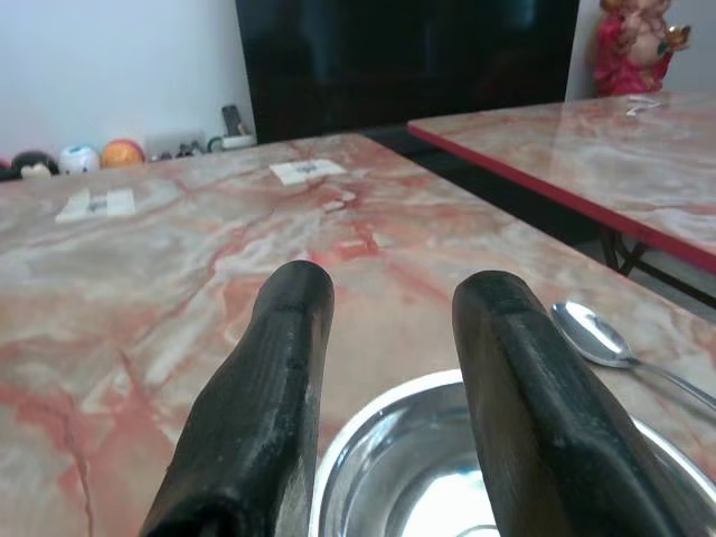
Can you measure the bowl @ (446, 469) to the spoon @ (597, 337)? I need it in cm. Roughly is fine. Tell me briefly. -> ~15 cm
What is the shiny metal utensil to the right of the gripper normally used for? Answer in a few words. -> eating or stirring food
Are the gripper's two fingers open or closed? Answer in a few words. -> open, with a gap between them
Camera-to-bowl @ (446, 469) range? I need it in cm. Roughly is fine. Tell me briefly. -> Estimated at 21 cm.
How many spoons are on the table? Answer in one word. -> One
